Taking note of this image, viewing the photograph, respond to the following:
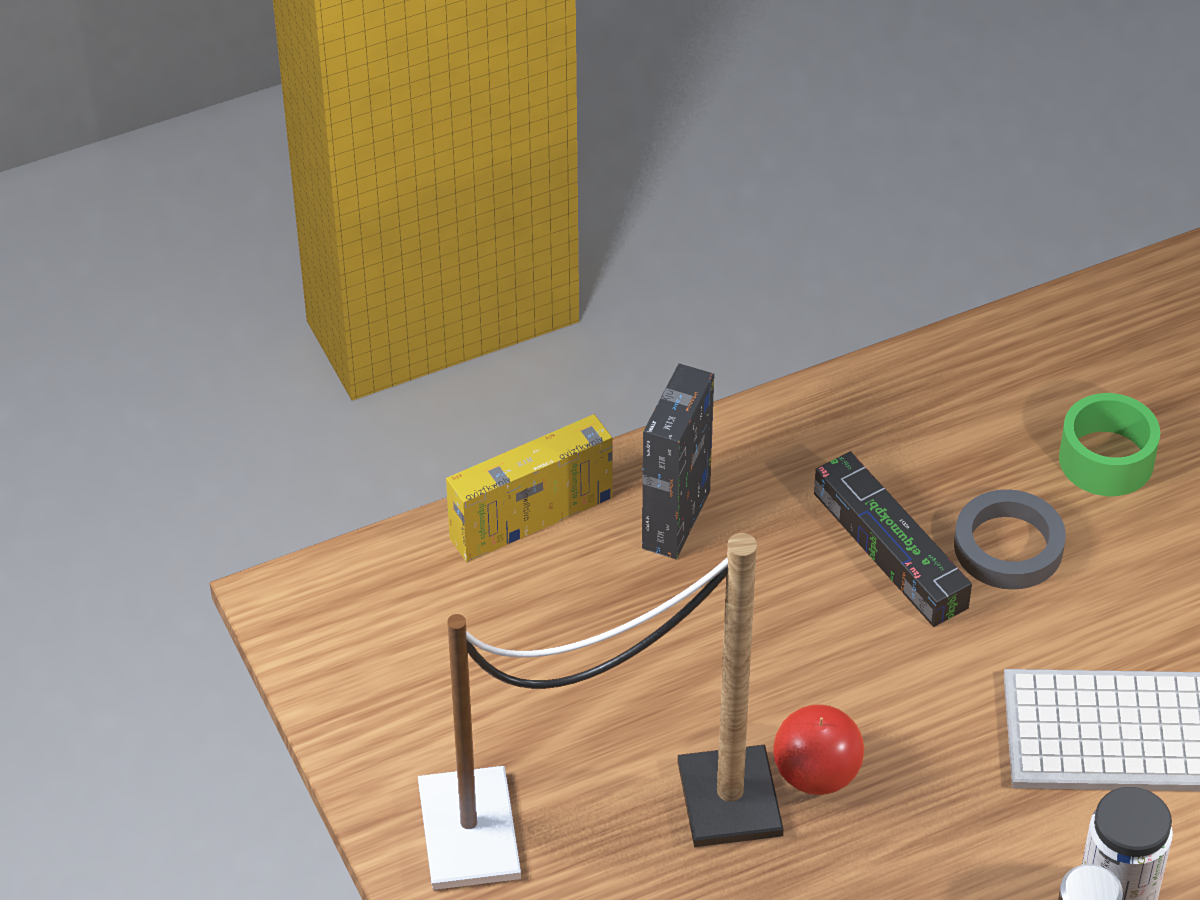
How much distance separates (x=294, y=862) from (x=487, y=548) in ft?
3.369

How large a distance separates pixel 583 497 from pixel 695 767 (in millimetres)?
337

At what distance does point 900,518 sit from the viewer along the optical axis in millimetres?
3127

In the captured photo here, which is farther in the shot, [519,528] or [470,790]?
[519,528]

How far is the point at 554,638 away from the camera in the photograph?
3.083 m

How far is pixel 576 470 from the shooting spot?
3.133 m

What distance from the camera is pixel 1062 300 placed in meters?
3.373

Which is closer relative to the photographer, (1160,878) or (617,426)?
(1160,878)

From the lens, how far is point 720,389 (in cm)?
456.0

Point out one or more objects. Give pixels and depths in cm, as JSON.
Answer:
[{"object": "jar", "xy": [1131, 840], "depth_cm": 276.7}]

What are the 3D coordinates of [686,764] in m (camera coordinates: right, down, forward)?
(0.080, 0.291, 2.968)

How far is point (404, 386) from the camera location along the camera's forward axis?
14.977ft

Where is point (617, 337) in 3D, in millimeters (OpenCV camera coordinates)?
(25, -162, 4626)

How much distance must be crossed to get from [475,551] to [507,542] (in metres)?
0.036

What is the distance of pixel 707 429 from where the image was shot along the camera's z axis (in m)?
3.109

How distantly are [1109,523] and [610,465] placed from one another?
498 millimetres

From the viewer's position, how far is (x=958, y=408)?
3.274m

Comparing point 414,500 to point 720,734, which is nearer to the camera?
point 720,734
